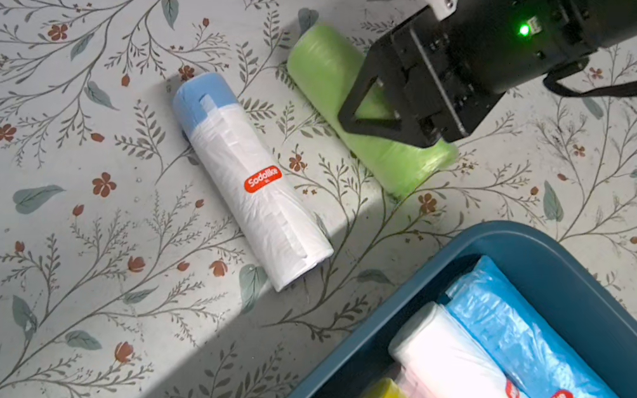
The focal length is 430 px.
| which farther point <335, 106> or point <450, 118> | Point <335, 106> |
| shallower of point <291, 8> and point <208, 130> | Point <208, 130> |
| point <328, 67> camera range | 311mm |
